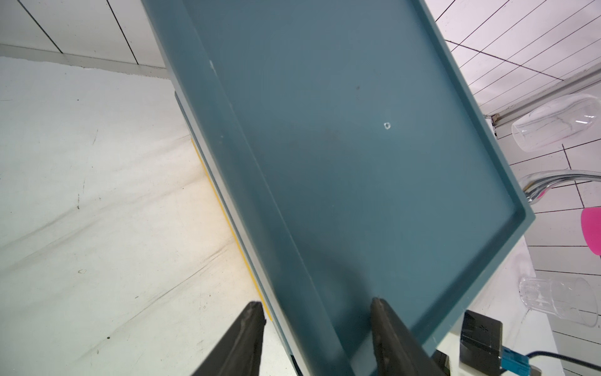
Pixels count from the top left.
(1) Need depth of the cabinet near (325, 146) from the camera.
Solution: 0.105 meters
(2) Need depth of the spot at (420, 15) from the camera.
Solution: 0.153 meters
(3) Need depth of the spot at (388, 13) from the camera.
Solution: 0.143 meters
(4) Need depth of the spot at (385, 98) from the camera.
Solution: 0.127 meters
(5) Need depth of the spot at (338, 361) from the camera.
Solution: 0.080 meters
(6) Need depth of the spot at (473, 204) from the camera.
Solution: 0.136 meters
